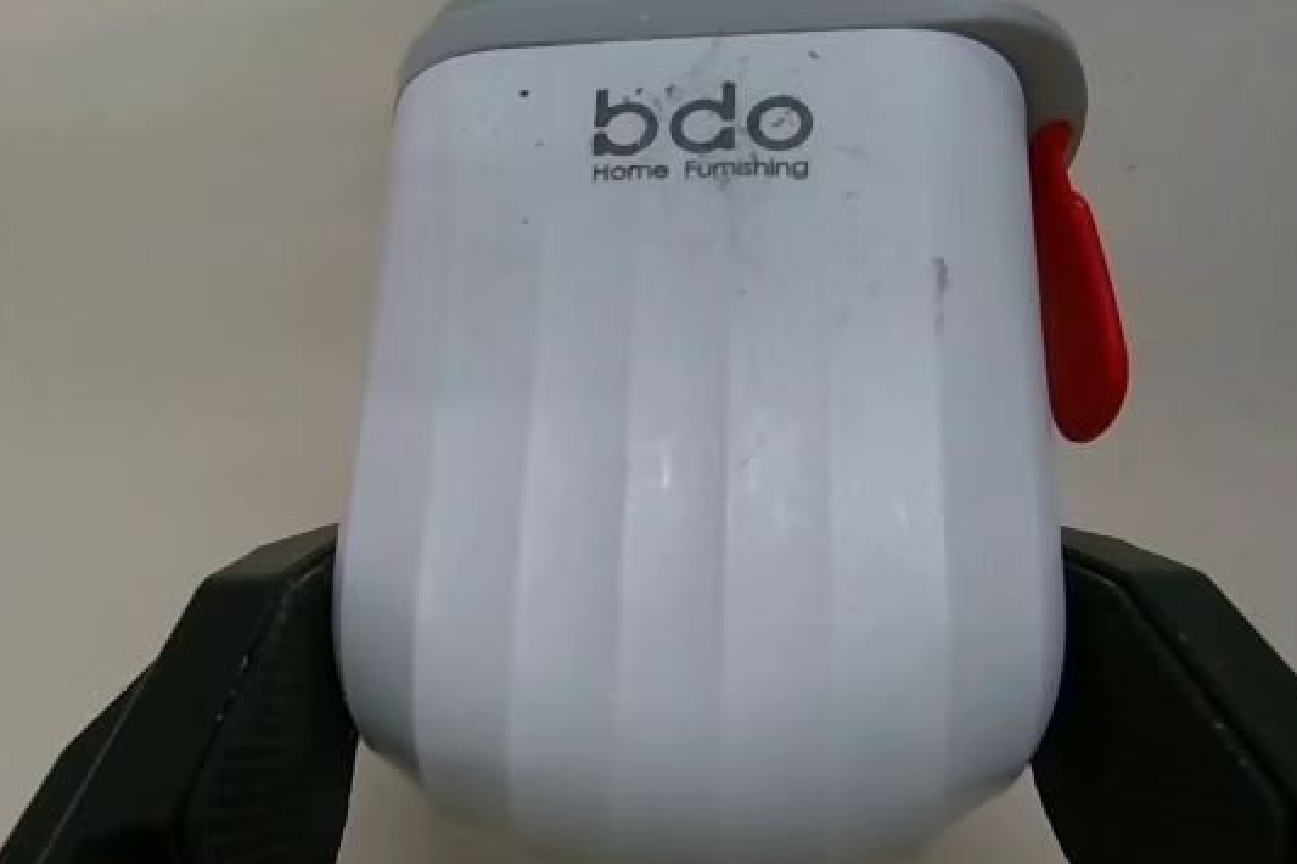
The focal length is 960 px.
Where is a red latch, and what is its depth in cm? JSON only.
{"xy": [1084, 332], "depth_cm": 9.2}
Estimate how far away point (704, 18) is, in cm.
8.7
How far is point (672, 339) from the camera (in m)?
0.08
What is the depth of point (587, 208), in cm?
8.2
